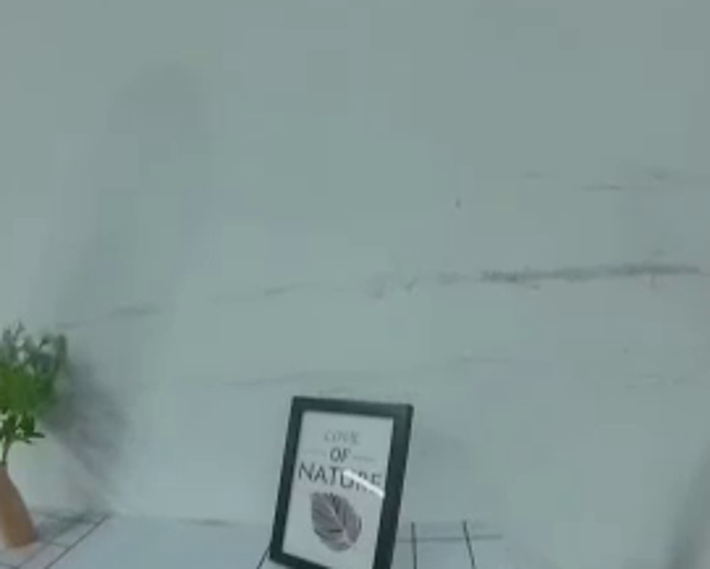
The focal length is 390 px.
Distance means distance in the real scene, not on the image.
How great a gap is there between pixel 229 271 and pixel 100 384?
27.0cm

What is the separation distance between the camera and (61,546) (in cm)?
40.5

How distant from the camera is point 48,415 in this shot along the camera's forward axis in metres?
0.513

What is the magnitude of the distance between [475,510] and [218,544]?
355mm

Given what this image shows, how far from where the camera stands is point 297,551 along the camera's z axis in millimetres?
384

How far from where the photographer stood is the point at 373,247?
47.9 cm

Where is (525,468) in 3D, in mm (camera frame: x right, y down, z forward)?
(227, 227, 458)

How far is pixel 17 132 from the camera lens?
0.519 m

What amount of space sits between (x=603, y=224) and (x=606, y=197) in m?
0.032

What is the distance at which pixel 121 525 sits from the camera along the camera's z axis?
0.473 meters

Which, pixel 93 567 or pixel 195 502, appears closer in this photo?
pixel 93 567

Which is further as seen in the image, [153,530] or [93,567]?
[153,530]

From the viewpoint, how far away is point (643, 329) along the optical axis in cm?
45.3

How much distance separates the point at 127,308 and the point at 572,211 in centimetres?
58.9

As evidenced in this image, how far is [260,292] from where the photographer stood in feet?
1.599

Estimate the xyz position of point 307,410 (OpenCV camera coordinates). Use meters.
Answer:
(-0.056, 0.151, 0.459)

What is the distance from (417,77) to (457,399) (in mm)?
393

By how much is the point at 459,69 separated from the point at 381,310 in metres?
0.309

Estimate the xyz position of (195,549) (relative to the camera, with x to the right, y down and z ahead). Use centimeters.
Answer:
(-21.1, 34.5, 41.8)

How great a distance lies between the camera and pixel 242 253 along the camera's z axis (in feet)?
1.608
